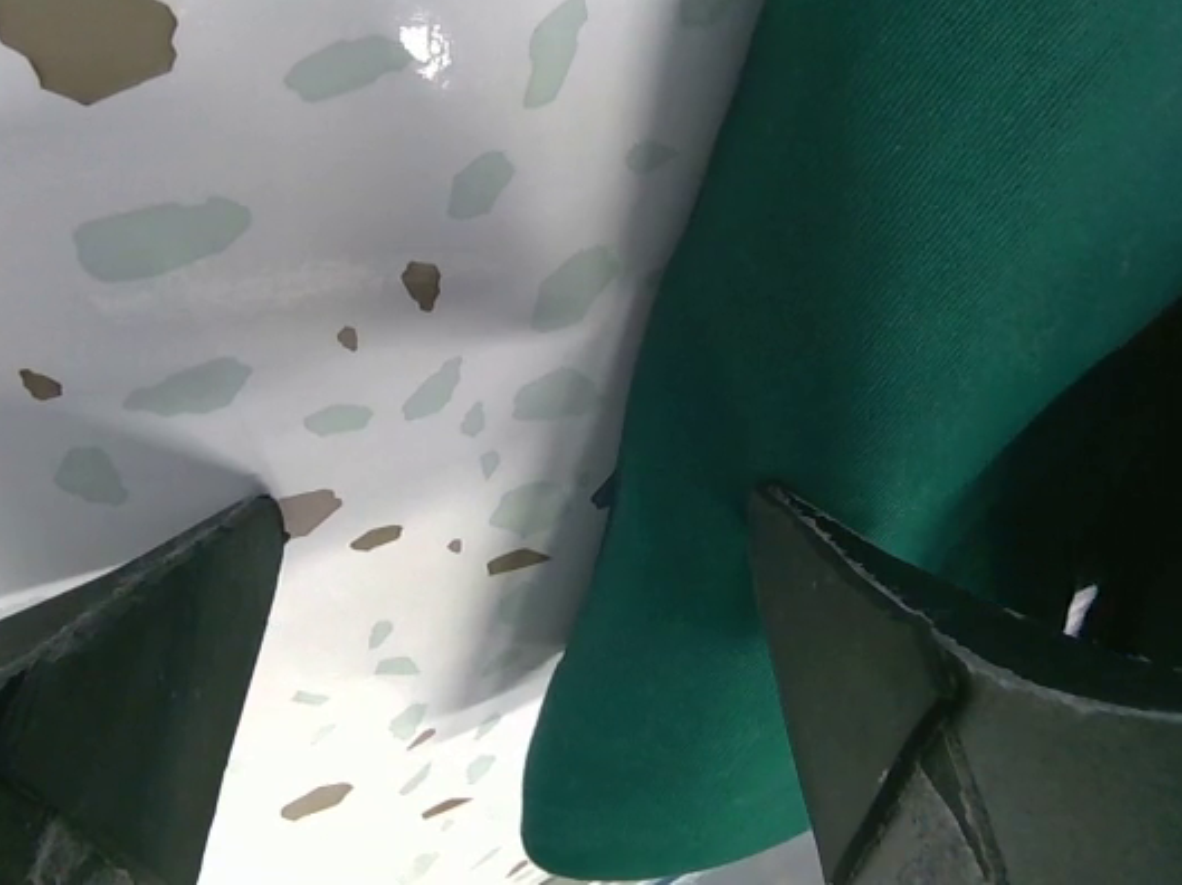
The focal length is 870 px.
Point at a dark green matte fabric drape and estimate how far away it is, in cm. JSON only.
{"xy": [986, 157], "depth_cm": 11.5}
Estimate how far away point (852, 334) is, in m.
0.13
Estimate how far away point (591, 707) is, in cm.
19.3
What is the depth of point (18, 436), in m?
0.12
